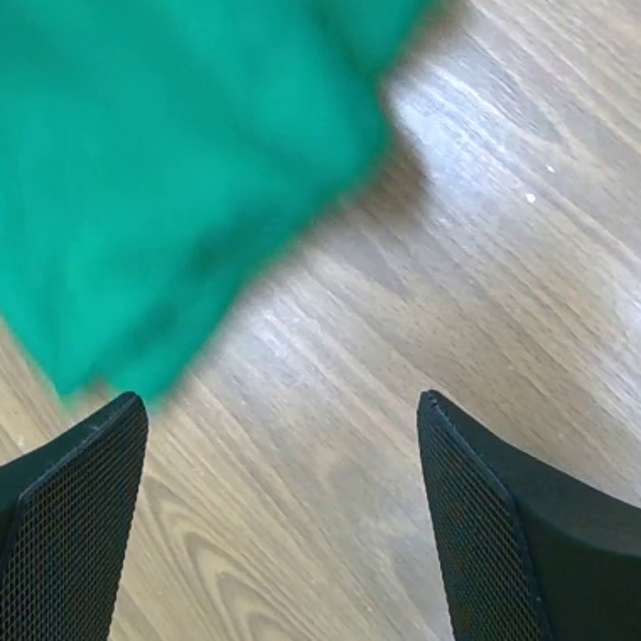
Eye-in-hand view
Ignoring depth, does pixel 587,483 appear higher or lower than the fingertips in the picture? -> lower
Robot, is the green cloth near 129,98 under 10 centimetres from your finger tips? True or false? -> false
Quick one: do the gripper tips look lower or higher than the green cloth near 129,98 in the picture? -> lower
